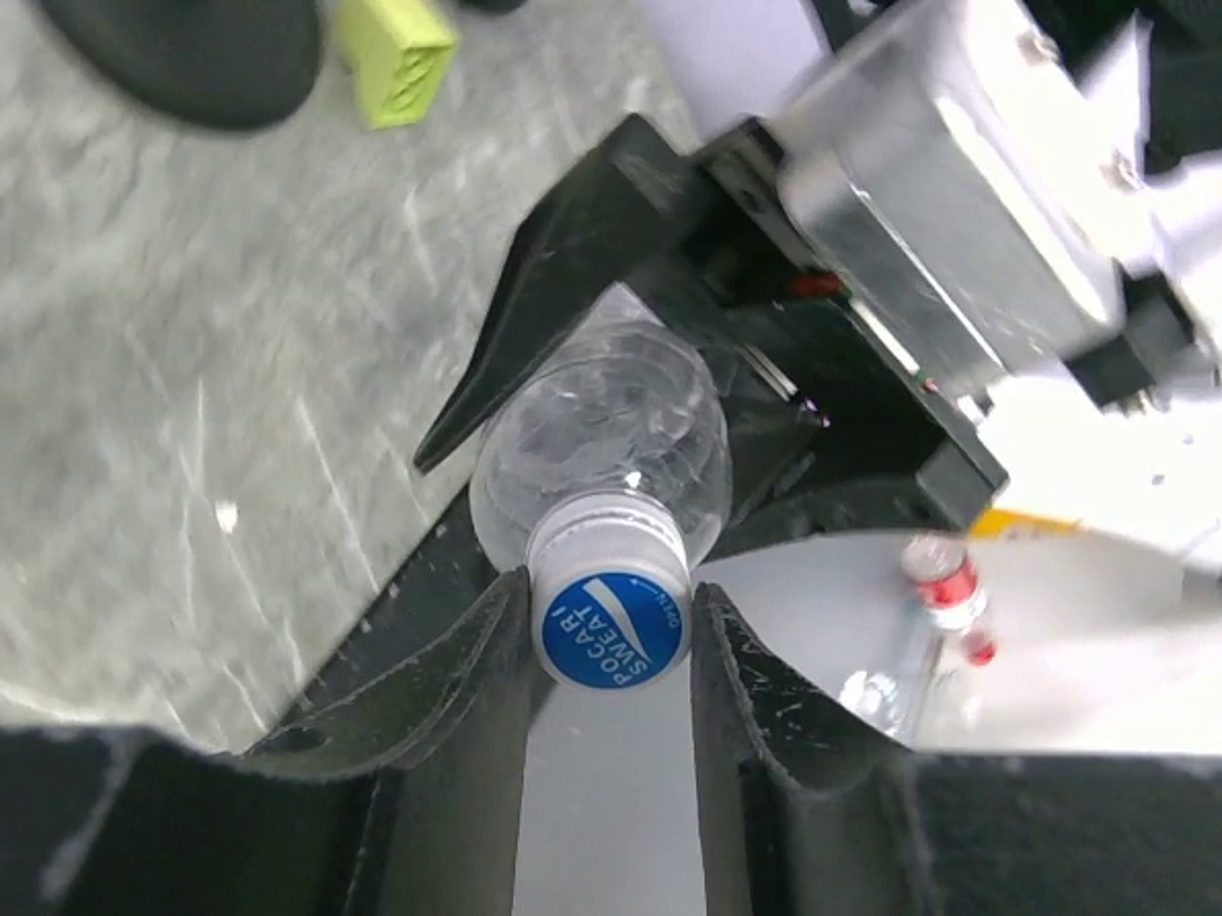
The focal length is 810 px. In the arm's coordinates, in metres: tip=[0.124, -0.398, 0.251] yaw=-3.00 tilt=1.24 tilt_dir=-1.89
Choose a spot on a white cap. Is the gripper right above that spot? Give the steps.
White cap: pixel (606, 555)
Spot straight below the gripper: (140, 590)
Gap right in the image ≈ -0.011 m, ignoring height (the point only appears right of the landing spot because of the viewpoint)
Gap up in the image ≈ 0.007 m
Image right, in the arm's axes = (cos(yaw), sin(yaw)) = (cos(-3.00), sin(-3.00)) = (-0.990, -0.141)
Image up, in the arm's axes = (-sin(yaw), cos(yaw)) = (0.141, -0.990)
Move = gap right * image right + gap up * image up = -0.011 * (-0.990, -0.141) + 0.007 * (0.141, -0.990) = (0.012, -0.005) m
New position = tip + move = (0.124, -0.398) + (0.012, -0.005) = (0.136, -0.403) m
Length of the move = sqrt(0.012^2 + (-0.005)^2) = 0.013 m
Lined up (within 0.02 m)? 0.013 < 0.02, so yes
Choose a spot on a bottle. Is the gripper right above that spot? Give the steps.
Bottle: pixel (602, 477)
Spot straight below the gripper: (140, 590)
Gap right in the image ≈ 0.013 m
Gap up in the image ≈ 0.024 m
Image right, in the arm's axes = (cos(yaw), sin(yaw)) = (cos(-3.00), sin(-3.00)) = (-0.990, -0.141)
Image up, in the arm's axes = (-sin(yaw), cos(yaw)) = (0.141, -0.990)
Move = gap right * image right + gap up * image up = 0.013 * (-0.990, -0.141) + 0.024 * (0.141, -0.990) = (-0.009, -0.026) m
New position = tip + move = (0.124, -0.398) + (-0.009, -0.026) = (0.115, -0.424) m
Length of the move = sqrt((-0.009)^2 + (-0.026)^2) = 0.028 m
Lined up (within 0.02 m)? 0.028 >= 0.02, so no
